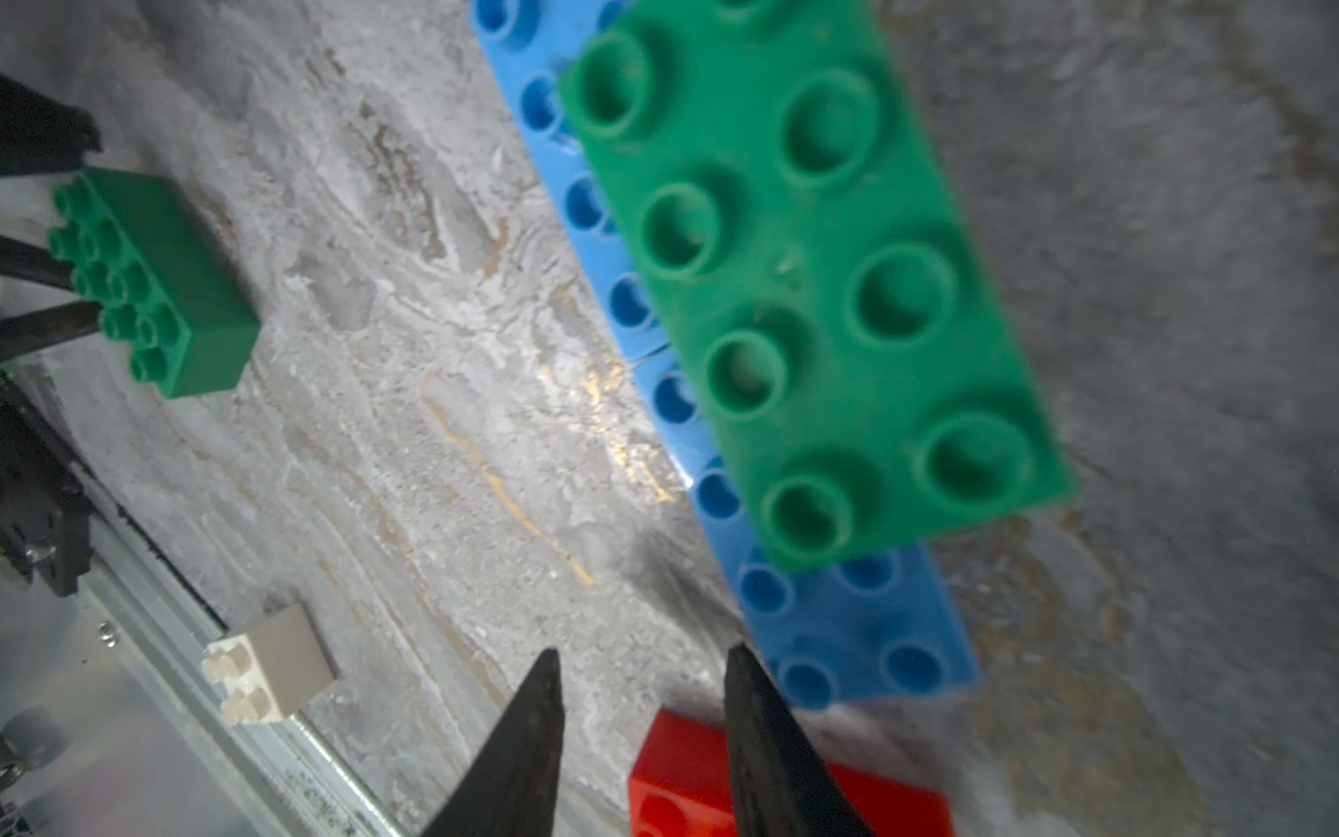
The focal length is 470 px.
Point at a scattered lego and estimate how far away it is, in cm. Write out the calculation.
Pixel: (272, 669)
Opposite edges: (246, 626), (288, 717)
Span in pixels = √((288 - 246)² + (717 - 626)²) = 100 px
Actual span ≈ 3.3 cm
Depth = focal length × actual span / span in pixels = 470 × 3.3 / 100 = 15.5 cm
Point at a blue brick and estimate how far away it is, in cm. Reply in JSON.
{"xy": [532, 36], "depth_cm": 7.6}
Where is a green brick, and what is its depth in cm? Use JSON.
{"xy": [146, 266], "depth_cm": 13.4}
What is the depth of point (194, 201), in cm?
14.5
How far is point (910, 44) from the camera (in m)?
0.07
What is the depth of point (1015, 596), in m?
0.08
